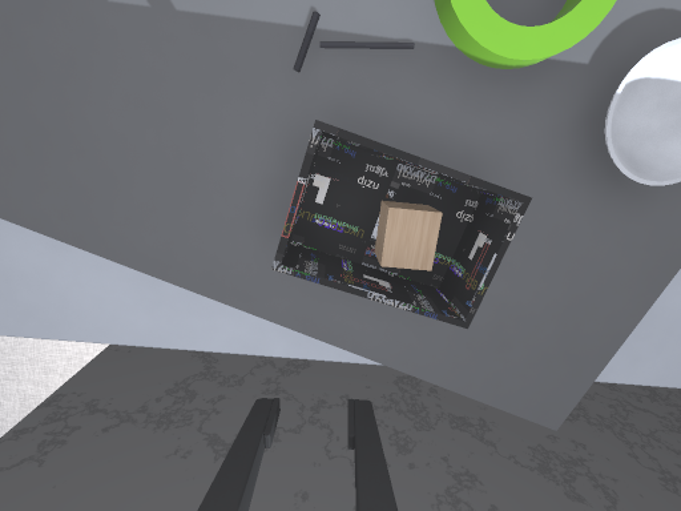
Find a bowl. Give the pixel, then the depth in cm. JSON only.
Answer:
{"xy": [648, 119], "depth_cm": 24.3}

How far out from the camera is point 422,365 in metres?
0.302

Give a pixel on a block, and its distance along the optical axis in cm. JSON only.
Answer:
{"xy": [407, 236], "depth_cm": 22.8}

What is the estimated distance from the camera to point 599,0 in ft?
0.669

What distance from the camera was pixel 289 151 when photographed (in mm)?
247

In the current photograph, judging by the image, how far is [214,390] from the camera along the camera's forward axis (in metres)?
0.623

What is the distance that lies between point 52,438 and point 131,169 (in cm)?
48.9

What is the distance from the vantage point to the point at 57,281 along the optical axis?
274 mm

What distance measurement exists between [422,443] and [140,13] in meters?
0.633

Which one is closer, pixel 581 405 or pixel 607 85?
pixel 607 85

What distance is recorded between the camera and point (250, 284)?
0.276 metres

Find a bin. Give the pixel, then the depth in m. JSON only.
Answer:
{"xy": [353, 222], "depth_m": 0.260}

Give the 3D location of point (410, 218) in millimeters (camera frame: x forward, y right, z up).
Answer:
(225, 46, 24)

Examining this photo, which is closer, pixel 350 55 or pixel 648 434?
pixel 350 55

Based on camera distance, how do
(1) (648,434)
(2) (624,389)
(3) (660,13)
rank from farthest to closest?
1. (2) (624,389)
2. (1) (648,434)
3. (3) (660,13)

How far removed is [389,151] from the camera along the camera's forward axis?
191 millimetres

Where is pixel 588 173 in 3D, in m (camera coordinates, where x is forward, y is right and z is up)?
(0.257, 0.189, 0.062)

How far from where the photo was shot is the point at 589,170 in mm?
257

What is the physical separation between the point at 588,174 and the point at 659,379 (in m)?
0.217

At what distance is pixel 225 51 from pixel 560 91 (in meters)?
0.235
